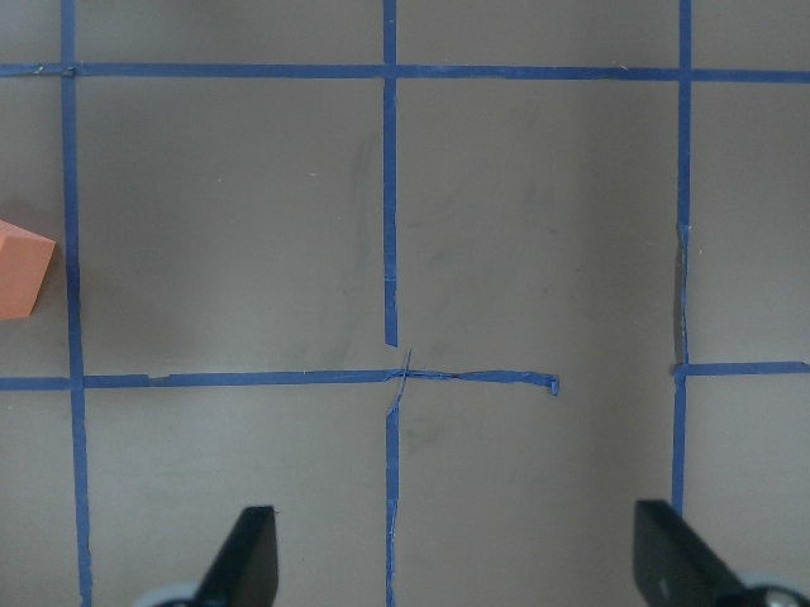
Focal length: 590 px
Centering the claw on the orange block means moving it 28.2 centimetres to the left and 6.9 centimetres up.
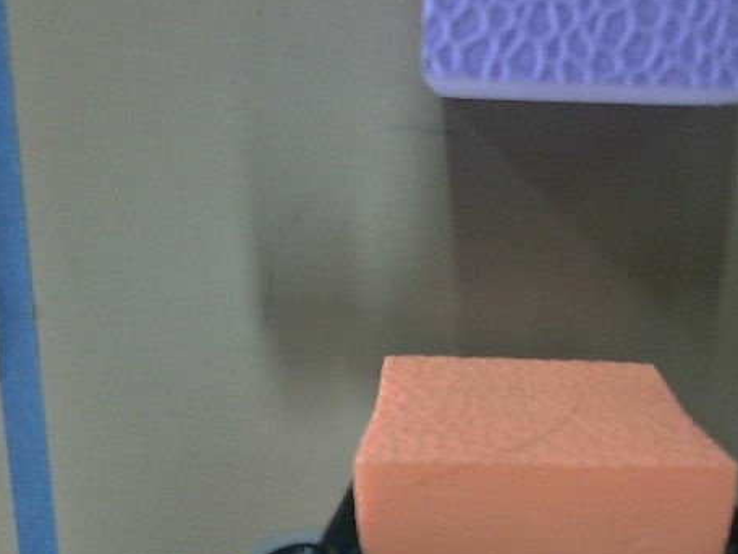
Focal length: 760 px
Centering the claw on the purple block @ [576, 8] means moving it 0.3 centimetres to the right and 8.8 centimetres up.
